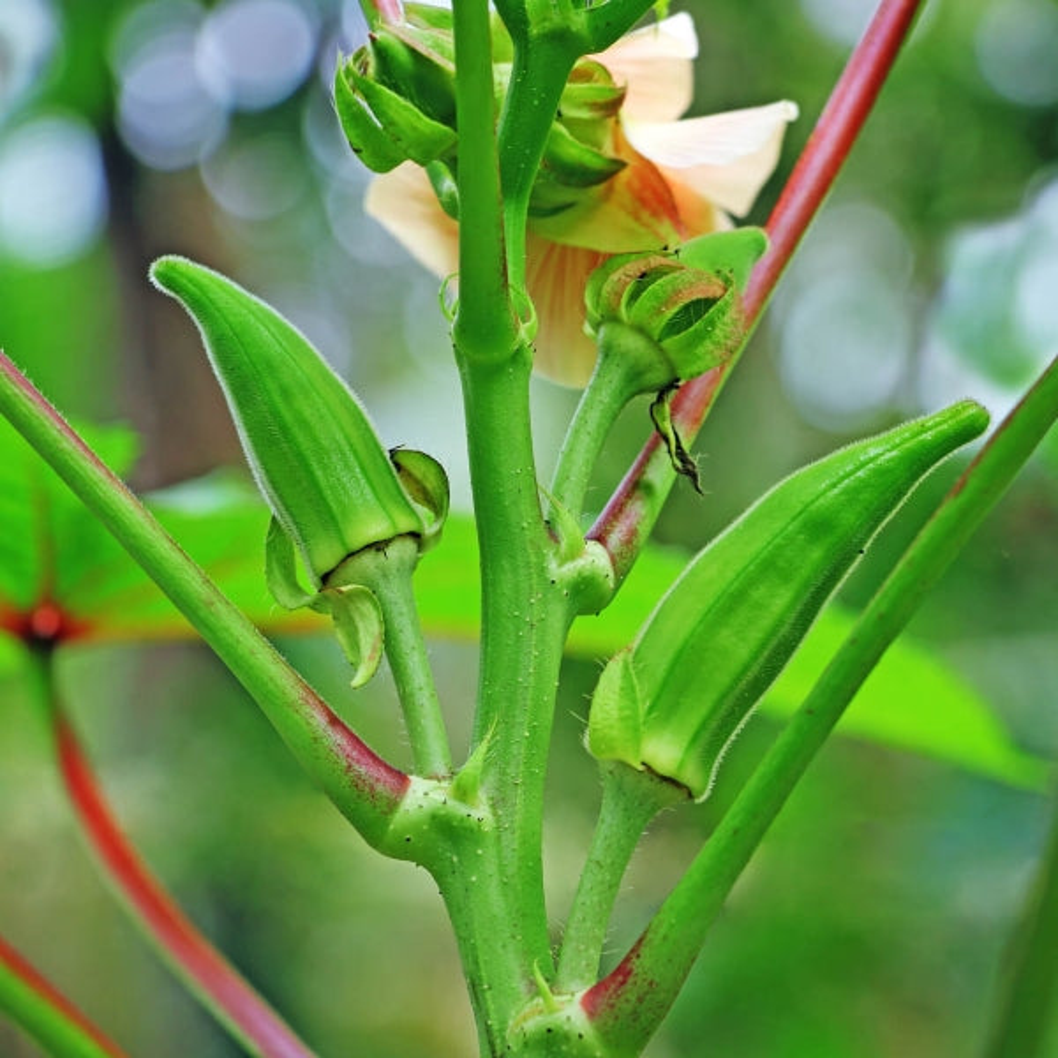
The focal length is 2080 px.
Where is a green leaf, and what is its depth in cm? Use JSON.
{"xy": [877, 711], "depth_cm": 54.5}
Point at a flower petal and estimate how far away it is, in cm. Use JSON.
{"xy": [718, 152], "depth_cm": 35.7}
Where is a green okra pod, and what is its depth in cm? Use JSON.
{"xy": [757, 602], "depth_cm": 32.6}
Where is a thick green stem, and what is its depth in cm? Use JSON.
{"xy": [515, 630], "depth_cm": 32.4}
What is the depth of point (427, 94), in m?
0.33
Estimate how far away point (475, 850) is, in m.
0.31
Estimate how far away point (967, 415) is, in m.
0.33
